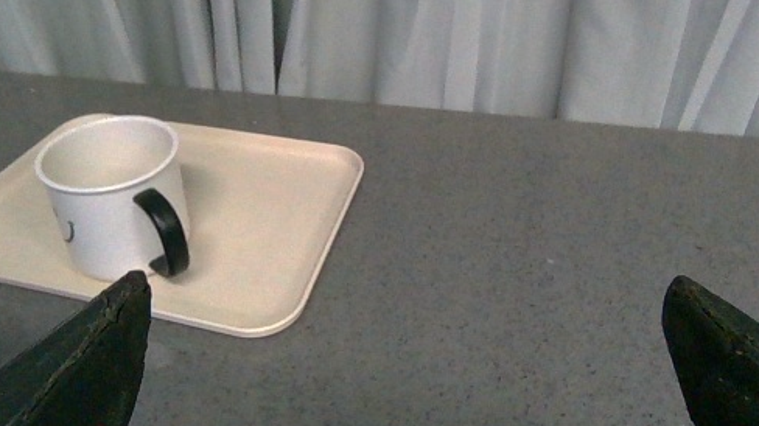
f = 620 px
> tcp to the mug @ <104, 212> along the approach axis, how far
Around 24.9 cm to go.
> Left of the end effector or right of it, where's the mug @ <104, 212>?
Going by the photo, left.
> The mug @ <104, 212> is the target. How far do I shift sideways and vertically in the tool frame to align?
Go 17.1 cm to the left and 16.2 cm down.
